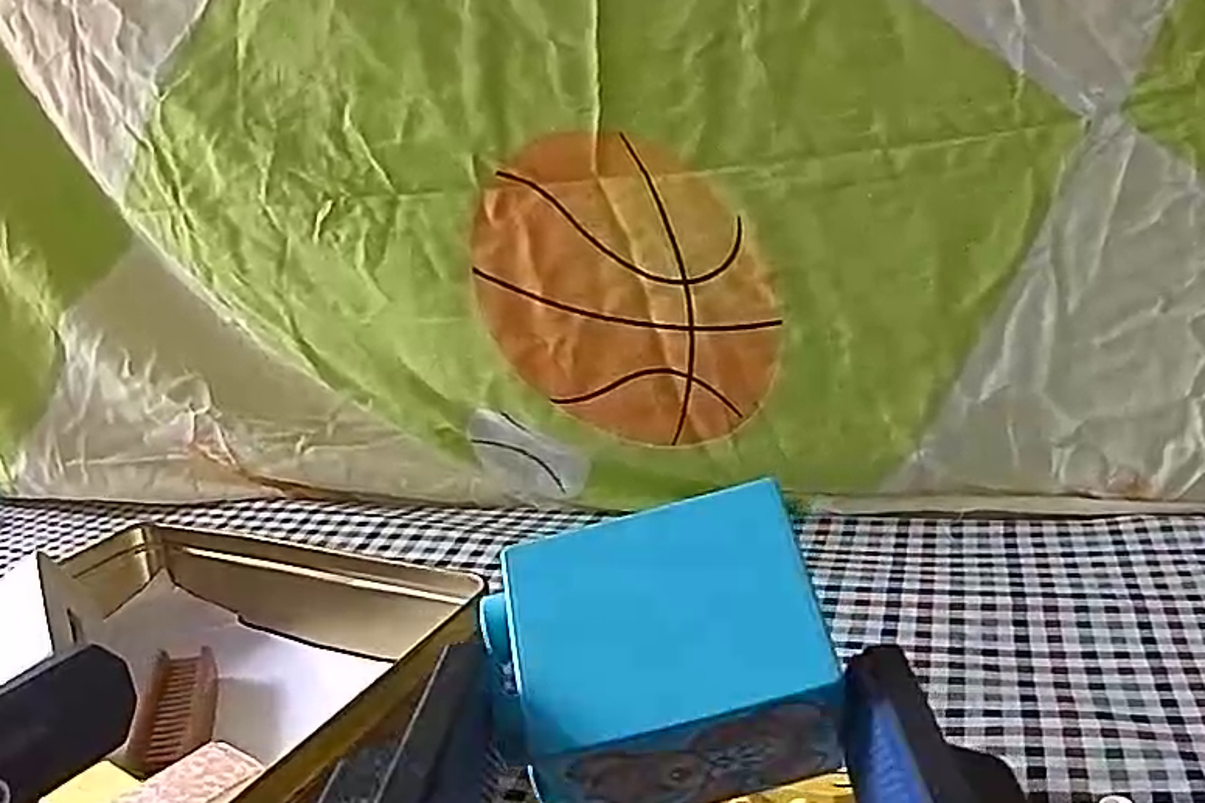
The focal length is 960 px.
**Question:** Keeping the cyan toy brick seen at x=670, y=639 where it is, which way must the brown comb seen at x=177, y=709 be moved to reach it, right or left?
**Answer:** right

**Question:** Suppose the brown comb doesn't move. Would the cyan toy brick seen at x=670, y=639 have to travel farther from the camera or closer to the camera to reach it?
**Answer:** farther

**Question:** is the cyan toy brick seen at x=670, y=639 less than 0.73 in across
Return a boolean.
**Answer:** false

